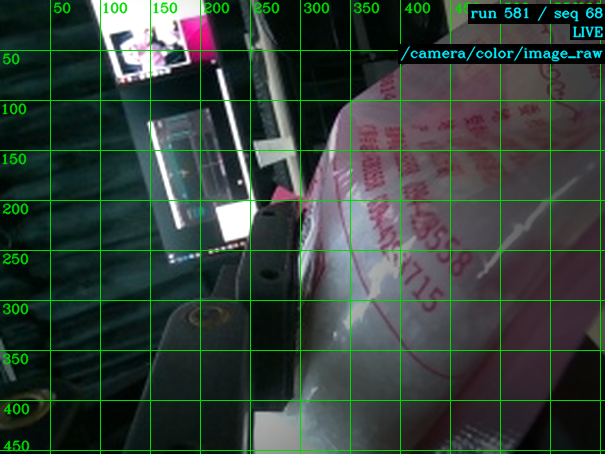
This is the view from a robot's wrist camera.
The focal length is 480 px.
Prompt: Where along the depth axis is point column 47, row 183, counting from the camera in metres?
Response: 2.31

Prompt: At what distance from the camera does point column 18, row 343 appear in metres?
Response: 2.37

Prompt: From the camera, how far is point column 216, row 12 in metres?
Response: 1.88

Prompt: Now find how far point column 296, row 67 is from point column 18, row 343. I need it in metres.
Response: 1.99

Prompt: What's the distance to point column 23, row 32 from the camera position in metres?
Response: 2.26

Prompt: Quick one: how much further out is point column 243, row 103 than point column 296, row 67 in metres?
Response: 0.56

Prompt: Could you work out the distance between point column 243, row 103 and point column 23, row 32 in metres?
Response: 1.17

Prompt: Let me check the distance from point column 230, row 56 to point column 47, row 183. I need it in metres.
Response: 1.11

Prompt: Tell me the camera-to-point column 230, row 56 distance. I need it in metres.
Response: 1.90

